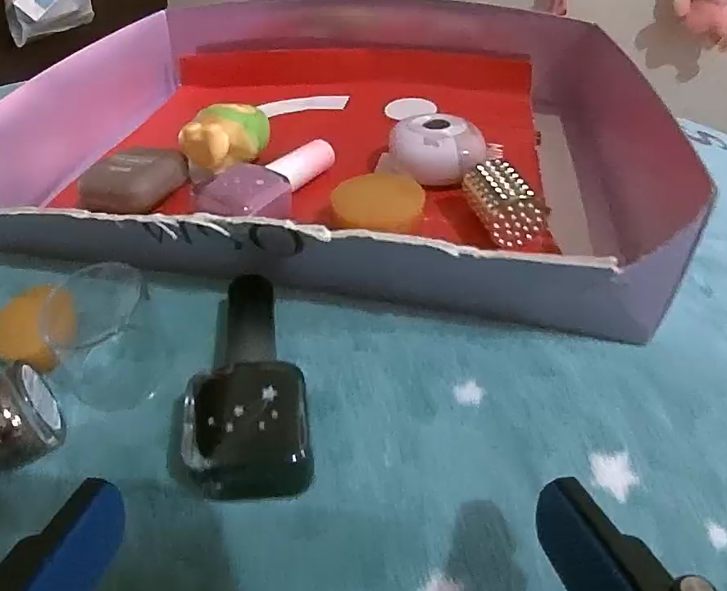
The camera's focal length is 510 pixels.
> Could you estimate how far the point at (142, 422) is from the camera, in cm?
14.7 cm
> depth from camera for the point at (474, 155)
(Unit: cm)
21.9 cm
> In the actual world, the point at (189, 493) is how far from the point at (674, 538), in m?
0.144 m
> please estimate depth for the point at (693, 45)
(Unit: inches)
37.8 in
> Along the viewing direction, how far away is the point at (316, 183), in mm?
242 mm
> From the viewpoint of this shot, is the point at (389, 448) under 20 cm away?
Yes
